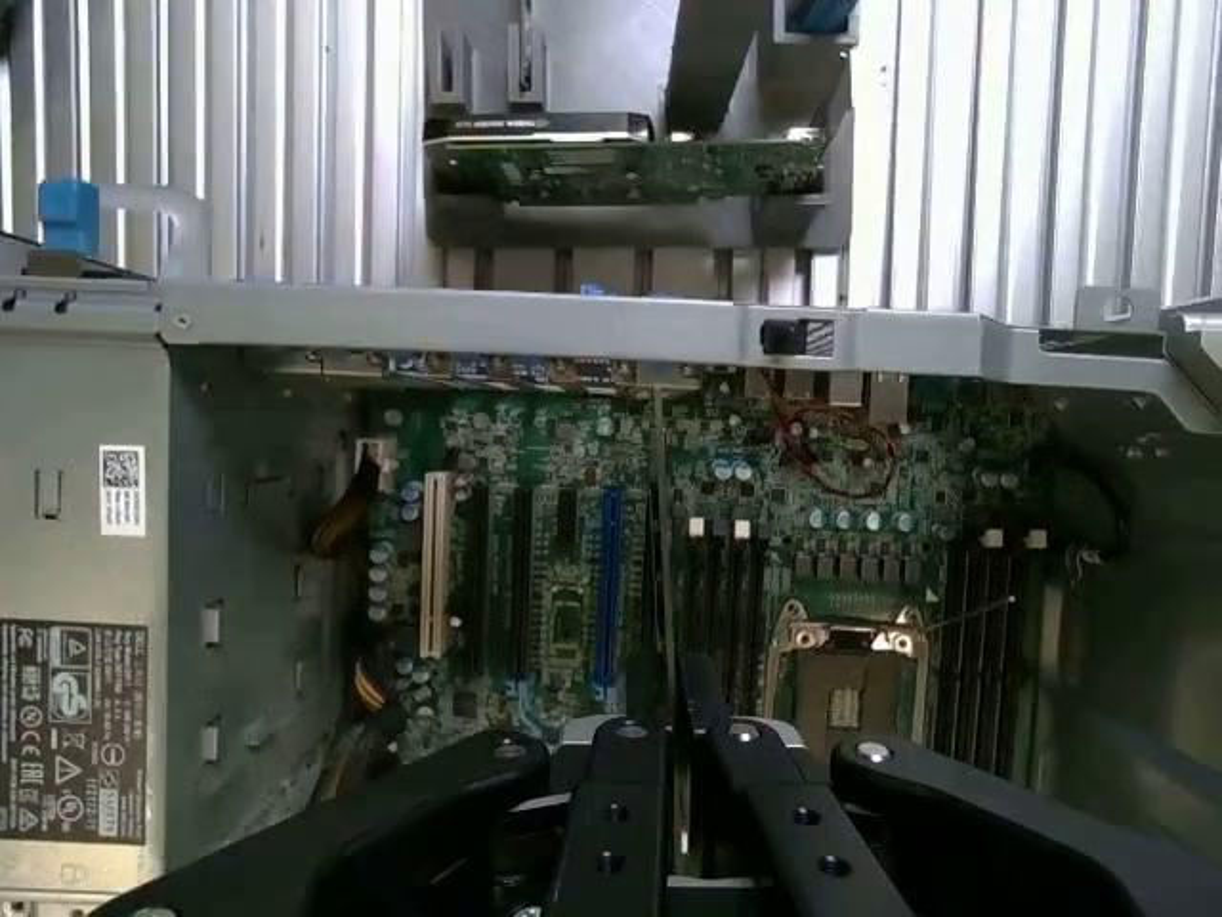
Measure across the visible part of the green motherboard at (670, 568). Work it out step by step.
Real span ≈ 27.4 cm
Endpoints: (368, 574), (947, 563)
Apparent span = sqrt((947 - 368)^2 + (574 - 563)^2) = 579 px
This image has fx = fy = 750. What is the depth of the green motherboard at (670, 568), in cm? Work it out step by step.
Depth = focal length * real span / apparent span = 750 * 27.4 / 579 = 35.5 cm
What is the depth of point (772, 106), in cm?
36.0
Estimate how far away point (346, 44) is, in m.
0.36
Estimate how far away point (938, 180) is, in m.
0.37
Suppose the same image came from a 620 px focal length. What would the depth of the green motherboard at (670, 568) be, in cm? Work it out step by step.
Depth = focal length * real span / apparent span = 620 * 27.4 / 579 = 29.3 cm
